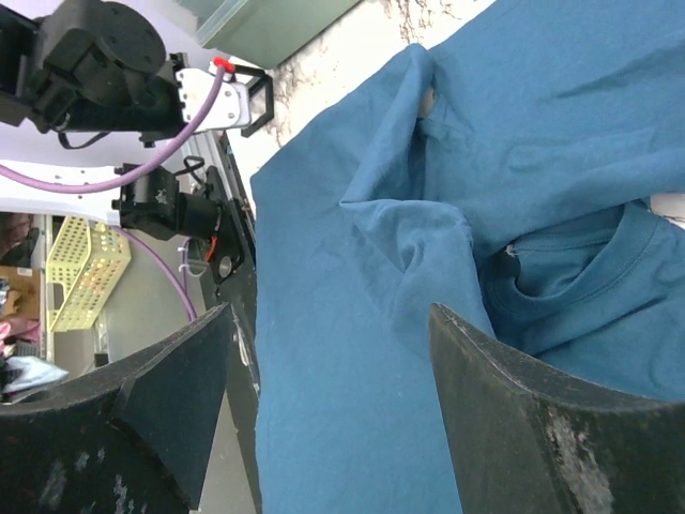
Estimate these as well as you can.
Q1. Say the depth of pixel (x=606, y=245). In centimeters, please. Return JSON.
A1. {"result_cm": 26.2}

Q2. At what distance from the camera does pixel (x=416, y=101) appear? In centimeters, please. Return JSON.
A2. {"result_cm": 35.5}

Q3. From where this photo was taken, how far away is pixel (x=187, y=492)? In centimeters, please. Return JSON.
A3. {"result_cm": 10.6}

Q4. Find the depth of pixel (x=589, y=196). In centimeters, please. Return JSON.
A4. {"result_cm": 24.9}

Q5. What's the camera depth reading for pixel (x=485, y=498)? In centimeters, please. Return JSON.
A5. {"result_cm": 8.9}

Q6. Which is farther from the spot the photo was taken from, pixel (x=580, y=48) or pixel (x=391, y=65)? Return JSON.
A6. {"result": "pixel (x=391, y=65)"}

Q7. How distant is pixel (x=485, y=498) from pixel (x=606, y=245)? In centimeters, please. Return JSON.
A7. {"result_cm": 22.7}

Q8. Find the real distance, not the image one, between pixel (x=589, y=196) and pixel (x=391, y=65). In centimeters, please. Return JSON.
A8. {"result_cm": 24.4}

